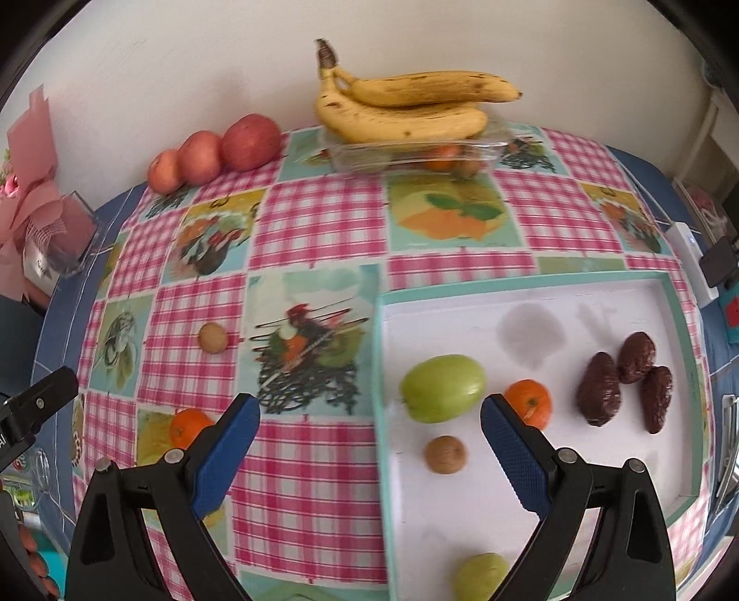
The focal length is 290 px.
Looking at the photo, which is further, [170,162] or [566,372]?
[170,162]

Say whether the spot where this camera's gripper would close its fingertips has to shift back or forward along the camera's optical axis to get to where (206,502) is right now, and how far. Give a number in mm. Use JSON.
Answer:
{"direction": "back", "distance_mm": 71}

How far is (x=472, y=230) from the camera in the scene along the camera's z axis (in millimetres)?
220

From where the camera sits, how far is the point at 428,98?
0.21m

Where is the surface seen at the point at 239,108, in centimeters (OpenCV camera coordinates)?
(-18.4, -29.9, 29.3)

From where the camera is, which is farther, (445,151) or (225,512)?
(445,151)

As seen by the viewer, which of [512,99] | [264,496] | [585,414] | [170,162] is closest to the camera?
[585,414]

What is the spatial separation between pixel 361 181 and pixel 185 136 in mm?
326

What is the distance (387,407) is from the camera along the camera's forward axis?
0.17 metres

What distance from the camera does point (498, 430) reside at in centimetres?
9.1

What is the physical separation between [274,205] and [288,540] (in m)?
0.29

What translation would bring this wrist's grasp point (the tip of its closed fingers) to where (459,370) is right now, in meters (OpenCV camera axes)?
(0.049, -0.008, 0.018)

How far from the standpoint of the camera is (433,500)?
0.15 metres

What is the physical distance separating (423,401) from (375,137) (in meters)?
0.21

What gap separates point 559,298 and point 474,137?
16.9 centimetres

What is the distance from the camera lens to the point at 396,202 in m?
0.24

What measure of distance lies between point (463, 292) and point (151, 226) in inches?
15.41

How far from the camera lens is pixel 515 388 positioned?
0.15 meters

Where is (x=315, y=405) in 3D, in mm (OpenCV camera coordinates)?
(-36, 60, 186)

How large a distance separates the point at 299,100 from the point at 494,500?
47.6 cm

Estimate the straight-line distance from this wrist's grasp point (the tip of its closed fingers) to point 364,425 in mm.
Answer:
59

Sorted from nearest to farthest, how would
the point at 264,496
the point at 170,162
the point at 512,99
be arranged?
the point at 264,496, the point at 512,99, the point at 170,162

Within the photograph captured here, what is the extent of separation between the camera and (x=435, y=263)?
0.695ft

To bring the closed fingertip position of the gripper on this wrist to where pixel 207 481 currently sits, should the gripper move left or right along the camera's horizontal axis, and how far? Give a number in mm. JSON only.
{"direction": "left", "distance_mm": 48}

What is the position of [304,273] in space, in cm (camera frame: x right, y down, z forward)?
(-5.2, -3.6, 22.4)

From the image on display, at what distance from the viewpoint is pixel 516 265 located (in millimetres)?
203
